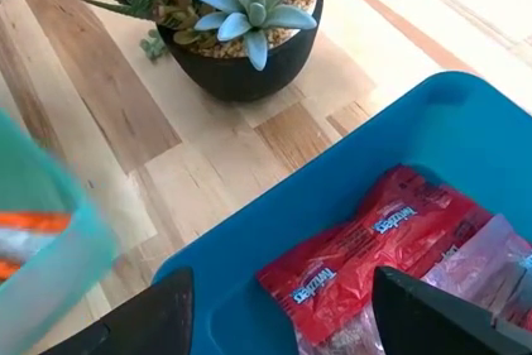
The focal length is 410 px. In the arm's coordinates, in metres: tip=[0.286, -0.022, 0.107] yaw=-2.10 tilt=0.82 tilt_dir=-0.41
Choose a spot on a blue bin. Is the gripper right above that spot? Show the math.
Blue bin: at (454, 130)
Where the gripper would land: (299, 344)
Error right in the picture ≈ 0.087 m
Error up in the picture ≈ 0.103 m
Picture right, in the arm's axes = (cos(yaw), sin(yaw)) = (cos(-2.10), sin(-2.10)) = (-0.505, -0.863)
Picture up, in the arm's axes = (-sin(yaw), cos(yaw)) = (0.863, -0.505)
Move = error right × picture right + error up × picture up = 0.087 × (-0.505, -0.863) + 0.103 × (0.863, -0.505) = (0.045, -0.127) m
Target = tip + move = (0.286, -0.022) + (0.045, -0.127) = (0.331, -0.149) m
Distance to move = √(0.045² + (-0.127)²) = 0.135 m
Lined up (within 0.02 m)? 0.135 ≥ 0.02, so no
